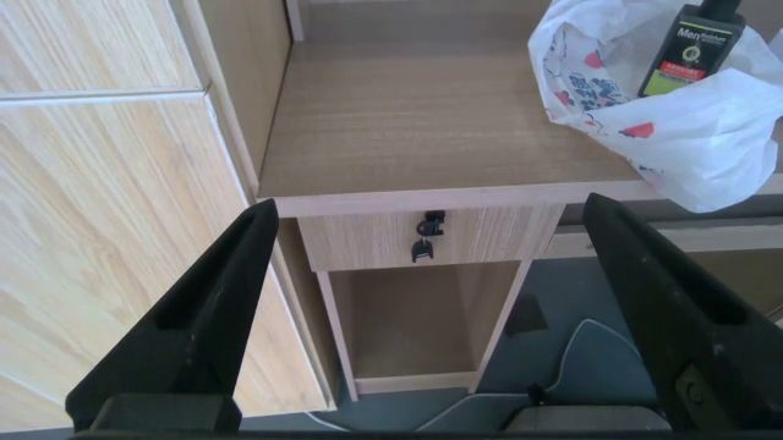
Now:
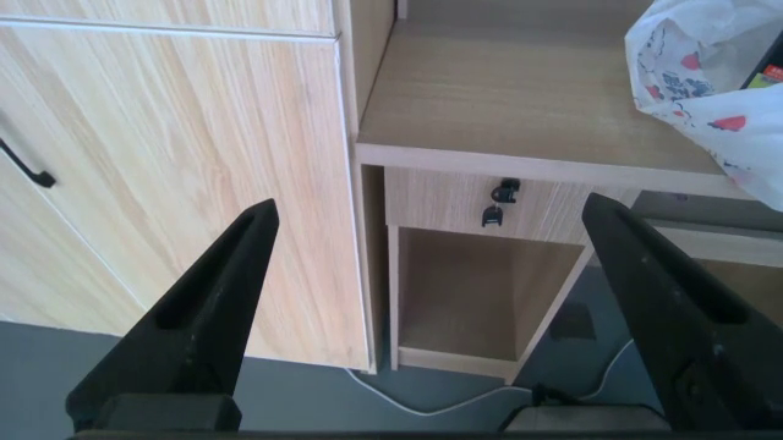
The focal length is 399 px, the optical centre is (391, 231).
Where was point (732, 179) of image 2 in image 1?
[649, 183]
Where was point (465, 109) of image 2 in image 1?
[376, 139]
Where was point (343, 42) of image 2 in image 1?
[216, 91]
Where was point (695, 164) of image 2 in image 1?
[614, 171]
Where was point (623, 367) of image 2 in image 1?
[576, 352]
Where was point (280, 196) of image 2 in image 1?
[183, 262]
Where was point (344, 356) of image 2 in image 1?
[298, 402]
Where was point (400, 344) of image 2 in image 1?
[356, 376]
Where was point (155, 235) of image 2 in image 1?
[43, 323]
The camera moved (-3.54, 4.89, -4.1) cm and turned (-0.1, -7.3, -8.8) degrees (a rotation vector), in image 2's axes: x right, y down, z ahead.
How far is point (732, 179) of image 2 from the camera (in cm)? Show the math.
Same point in image 1: (649, 183)
Lens distortion: small
Without the rotation = (649, 183) rotated by (0.1, 7.3, 8.8) degrees = (733, 226)
Shift in y = 226 - 179 = 47 px
Pixels from centre = 226 - 231 = -5 px
Depth = (focal length × move down - pixels from centre × move ahead) / shift = (399 × 4.89 - (-5) × (-4.1)) / 47 = (1951.11 - 20.5) / 47 = 1930.61 / 47 = 41.1 cm
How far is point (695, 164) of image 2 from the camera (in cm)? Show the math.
Same point in image 1: (614, 171)
Lens distortion: small
Without the rotation = (614, 171) rotated by (0.1, 7.3, 8.8) degrees = (694, 207)
Shift in y = 207 - 164 = 43 px
Pixels from centre = 207 - 231 = -24 px
Depth = (focal length × move down - pixels from centre × move ahead) / shift = (399 × 4.89 - (-24) × (-4.1)) / 43 = (1951.11 - 98.4) / 43 = 1852.71 / 43 = 43.1 cm
